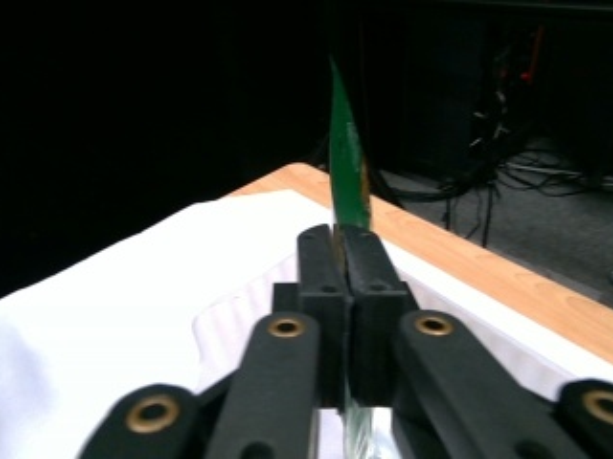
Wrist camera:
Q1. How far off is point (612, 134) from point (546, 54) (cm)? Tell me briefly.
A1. I'd say 58.4 centimeters.

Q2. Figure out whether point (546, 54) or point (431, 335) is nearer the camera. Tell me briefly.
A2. The nearer one is point (431, 335).

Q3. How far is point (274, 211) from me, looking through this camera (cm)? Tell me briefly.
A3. Close to 51.8 centimeters.

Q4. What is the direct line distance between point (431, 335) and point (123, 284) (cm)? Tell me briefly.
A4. The distance is about 42.2 centimeters.

